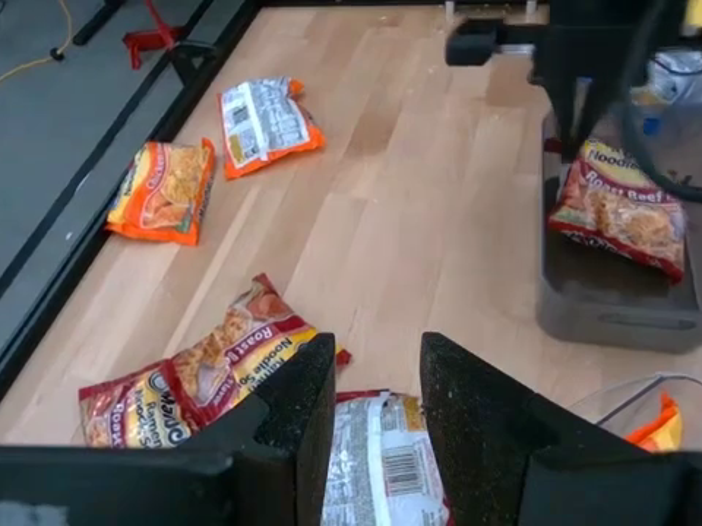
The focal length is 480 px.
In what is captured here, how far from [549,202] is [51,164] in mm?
2214

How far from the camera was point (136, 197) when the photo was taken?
51.4 centimetres

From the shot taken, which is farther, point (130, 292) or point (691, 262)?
point (130, 292)

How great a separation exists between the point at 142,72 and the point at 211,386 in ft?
7.653

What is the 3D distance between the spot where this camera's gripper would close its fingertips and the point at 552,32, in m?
0.268

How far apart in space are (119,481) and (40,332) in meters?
0.539

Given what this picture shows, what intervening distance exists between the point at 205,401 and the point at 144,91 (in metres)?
2.199

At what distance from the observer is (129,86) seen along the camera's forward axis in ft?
7.301

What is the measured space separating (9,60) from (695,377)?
130.85 inches

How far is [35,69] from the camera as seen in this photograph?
2.471 metres

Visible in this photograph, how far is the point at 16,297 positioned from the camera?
1645mm

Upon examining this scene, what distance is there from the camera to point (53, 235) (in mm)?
1778

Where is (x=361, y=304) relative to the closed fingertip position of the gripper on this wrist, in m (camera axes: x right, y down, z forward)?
(0.004, 0.019, 0.333)

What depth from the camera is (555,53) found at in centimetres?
29.7

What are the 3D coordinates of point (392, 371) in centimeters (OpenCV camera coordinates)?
(3.5, 9.3, 40.3)

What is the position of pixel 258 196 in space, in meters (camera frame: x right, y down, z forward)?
(-0.107, -0.076, 0.539)

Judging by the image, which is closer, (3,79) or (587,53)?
(587,53)

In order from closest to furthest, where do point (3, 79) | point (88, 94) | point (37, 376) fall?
1. point (37, 376)
2. point (88, 94)
3. point (3, 79)

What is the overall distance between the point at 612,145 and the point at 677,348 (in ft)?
0.580

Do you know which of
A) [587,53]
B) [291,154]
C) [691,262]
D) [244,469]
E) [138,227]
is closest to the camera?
[244,469]

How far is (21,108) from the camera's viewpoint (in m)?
2.286

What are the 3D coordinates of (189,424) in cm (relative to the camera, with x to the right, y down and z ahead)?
(-12.9, 12.9, 37.0)

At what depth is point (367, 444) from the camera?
1.088 feet

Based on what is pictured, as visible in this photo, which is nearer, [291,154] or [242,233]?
[242,233]

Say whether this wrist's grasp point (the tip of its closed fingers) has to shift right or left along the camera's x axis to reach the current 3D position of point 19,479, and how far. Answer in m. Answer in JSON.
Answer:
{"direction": "left", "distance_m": 0.031}

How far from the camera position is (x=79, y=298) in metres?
0.498

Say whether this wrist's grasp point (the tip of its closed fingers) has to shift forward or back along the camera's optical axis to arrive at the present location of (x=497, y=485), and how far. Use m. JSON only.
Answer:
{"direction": "back", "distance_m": 0.043}
